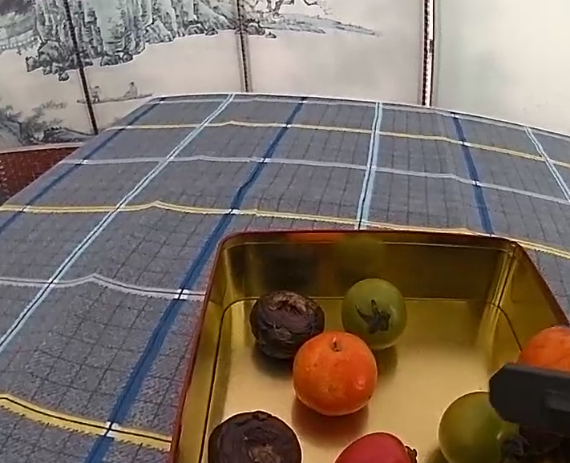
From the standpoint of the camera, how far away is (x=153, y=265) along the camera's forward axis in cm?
33.4

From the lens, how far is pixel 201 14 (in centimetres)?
117.7

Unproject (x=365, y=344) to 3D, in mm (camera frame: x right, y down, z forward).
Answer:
(38, 51, 226)

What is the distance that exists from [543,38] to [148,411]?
3.184 ft

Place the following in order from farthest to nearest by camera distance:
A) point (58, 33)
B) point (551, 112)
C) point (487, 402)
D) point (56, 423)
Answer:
point (58, 33) > point (551, 112) > point (56, 423) > point (487, 402)

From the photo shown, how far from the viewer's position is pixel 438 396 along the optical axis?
0.761ft

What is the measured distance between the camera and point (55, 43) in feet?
4.206

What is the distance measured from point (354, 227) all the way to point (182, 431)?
0.242 m

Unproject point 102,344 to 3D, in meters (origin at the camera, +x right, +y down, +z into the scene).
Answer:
(-0.106, 0.063, 0.266)

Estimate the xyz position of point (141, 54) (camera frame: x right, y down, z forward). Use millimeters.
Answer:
(-369, -505, 1263)

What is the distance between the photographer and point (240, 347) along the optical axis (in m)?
0.261

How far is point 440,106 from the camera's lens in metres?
0.965

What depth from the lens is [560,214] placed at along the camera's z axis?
0.407m

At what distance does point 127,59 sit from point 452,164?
1.074 m

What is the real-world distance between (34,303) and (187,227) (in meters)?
0.129

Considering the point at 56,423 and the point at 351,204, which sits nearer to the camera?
the point at 56,423

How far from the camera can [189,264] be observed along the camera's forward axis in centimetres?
33.4

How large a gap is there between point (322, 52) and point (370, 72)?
12.3 centimetres

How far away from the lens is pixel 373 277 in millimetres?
284

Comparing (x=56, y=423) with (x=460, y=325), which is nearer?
(x=56, y=423)

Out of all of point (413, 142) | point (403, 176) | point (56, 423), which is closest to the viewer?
point (56, 423)

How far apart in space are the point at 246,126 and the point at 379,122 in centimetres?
16.0

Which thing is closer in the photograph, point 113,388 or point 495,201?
point 113,388
